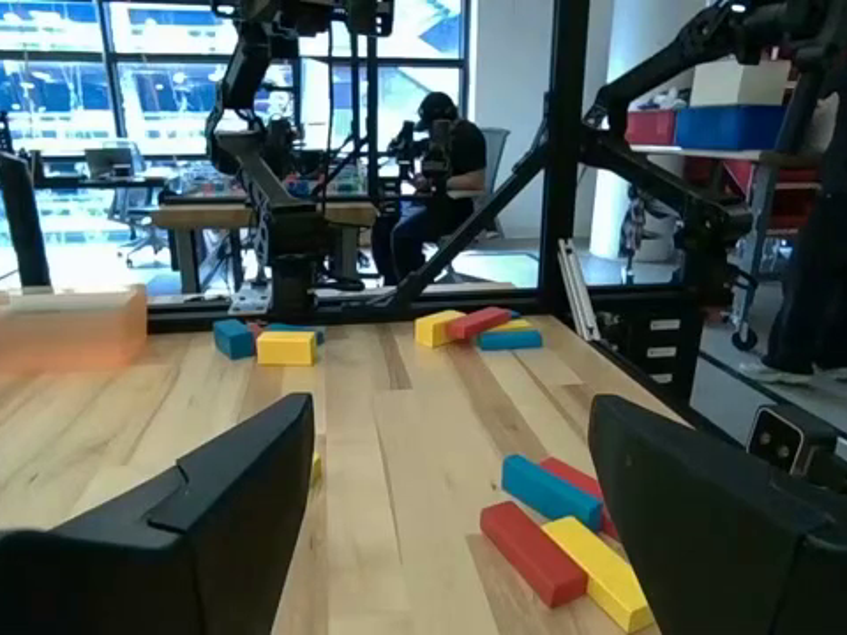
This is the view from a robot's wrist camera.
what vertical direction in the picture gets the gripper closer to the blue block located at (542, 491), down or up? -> Down.
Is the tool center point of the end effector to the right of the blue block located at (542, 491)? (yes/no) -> No.
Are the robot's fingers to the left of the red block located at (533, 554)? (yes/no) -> Yes.
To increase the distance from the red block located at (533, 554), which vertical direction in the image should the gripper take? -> Up.
